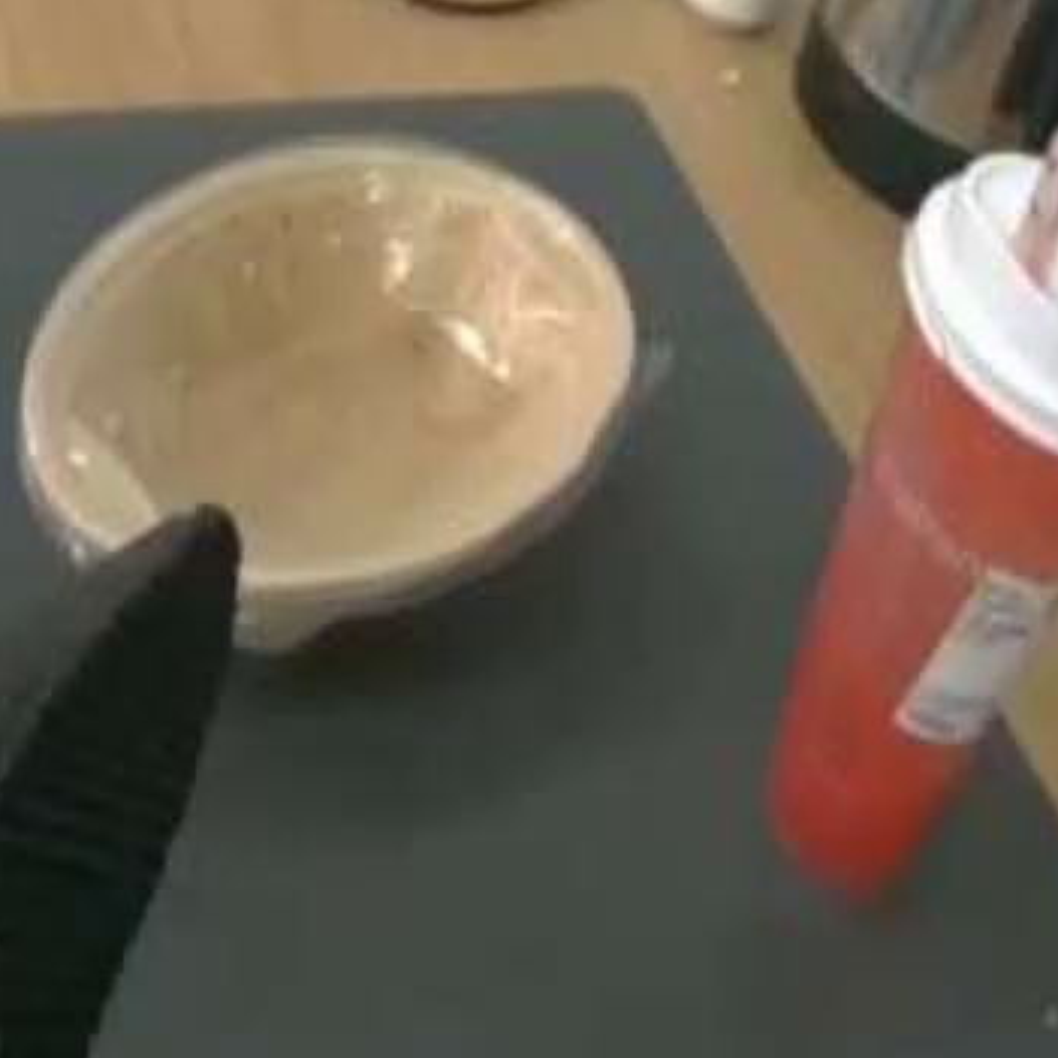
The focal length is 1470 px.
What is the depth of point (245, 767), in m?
0.46
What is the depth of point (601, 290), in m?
0.55
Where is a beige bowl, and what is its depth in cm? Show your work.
Pixel: (330, 369)
Opposite edges: (28, 490), (619, 271)
Size in pixels = √((619 − 28)² + (490 − 271)²) = 630 px
True size ≈ 21.5 cm
Distance from the camera = focal length × true size / size in pixels = 1470 × 21.5 / 630 = 50.2 cm
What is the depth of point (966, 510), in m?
0.41
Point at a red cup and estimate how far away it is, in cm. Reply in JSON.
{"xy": [972, 535], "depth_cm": 41.4}
